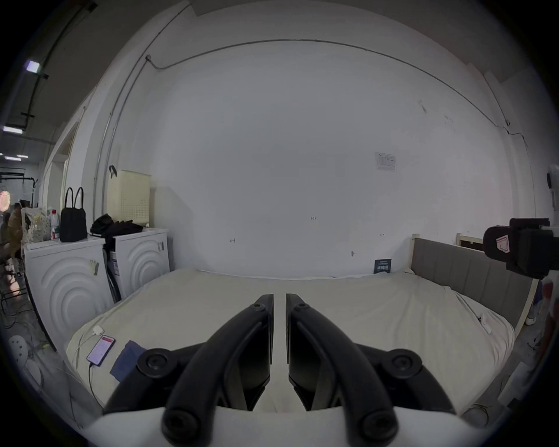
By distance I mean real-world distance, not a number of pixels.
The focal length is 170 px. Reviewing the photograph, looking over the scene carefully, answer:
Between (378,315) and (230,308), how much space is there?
2.390ft

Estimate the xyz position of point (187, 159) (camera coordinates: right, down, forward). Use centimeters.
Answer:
(-85.8, -60.5, 132.0)

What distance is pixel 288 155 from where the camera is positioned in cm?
125.4

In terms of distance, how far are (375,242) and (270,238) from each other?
877mm

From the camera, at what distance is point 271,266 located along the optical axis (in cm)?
130.4

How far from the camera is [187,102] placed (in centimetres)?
128.9

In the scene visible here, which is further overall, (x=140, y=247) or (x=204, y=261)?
(x=204, y=261)

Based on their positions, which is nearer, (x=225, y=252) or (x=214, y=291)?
(x=214, y=291)

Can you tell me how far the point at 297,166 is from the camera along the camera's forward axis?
1.254 meters

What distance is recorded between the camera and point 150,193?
1.368 metres

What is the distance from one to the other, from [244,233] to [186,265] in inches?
26.68

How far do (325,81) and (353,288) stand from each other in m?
1.834

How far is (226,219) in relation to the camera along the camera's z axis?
4.318 feet

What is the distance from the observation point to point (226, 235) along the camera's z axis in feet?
4.340

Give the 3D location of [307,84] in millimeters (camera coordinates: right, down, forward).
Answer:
(262, -1335, 1194)

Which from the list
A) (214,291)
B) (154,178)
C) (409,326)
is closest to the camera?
(409,326)

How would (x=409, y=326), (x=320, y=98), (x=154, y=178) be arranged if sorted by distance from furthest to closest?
1. (x=154, y=178)
2. (x=320, y=98)
3. (x=409, y=326)

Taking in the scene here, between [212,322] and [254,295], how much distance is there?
0.331m

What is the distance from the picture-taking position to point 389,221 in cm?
122.0

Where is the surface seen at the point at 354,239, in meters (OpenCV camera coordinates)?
(0.601, 0.120, 1.250)

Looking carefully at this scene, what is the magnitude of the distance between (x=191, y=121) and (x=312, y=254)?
170.7cm

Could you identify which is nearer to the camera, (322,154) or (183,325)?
(183,325)

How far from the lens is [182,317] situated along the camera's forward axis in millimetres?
593
